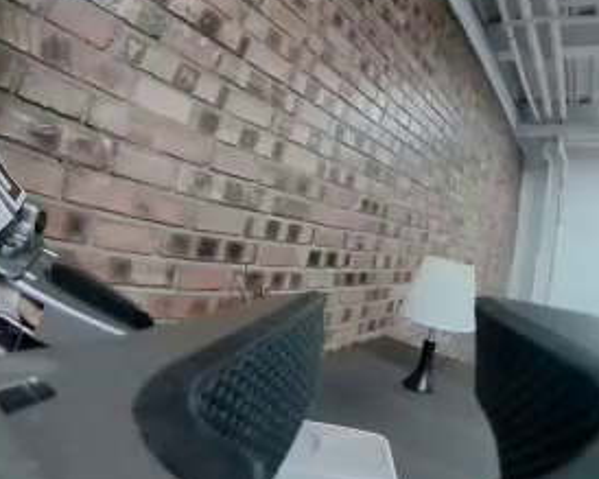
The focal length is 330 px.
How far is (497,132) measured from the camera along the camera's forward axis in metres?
2.224

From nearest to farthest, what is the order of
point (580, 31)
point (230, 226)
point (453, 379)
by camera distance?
point (230, 226) → point (453, 379) → point (580, 31)

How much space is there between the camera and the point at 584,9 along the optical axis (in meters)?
1.312

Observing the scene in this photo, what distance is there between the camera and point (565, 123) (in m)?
2.422

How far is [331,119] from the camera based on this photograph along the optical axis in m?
0.882

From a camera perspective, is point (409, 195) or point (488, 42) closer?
point (409, 195)

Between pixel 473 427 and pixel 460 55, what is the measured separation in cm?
172.2

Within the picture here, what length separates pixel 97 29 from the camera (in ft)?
1.494

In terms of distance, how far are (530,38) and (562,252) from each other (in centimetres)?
256.9

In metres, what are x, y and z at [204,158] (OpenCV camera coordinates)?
(-0.194, -0.153, 0.661)

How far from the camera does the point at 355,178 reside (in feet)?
3.316

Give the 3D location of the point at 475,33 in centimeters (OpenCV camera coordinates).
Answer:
(106.9, -126.4, 157.3)

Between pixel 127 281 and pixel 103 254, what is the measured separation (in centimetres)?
6.6

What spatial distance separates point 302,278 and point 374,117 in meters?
0.563

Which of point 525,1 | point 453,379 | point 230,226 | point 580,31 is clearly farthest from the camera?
point 580,31

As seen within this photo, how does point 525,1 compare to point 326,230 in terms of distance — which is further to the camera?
point 525,1

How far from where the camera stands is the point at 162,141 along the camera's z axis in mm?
595

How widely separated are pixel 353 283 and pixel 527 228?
3.227 m

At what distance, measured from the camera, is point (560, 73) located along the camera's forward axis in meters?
1.692

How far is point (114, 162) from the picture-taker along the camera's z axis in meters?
0.549

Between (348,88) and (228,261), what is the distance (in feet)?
1.918

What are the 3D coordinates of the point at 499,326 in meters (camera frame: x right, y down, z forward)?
(0.060, 0.031, 0.094)

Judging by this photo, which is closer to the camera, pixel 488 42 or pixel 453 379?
pixel 453 379
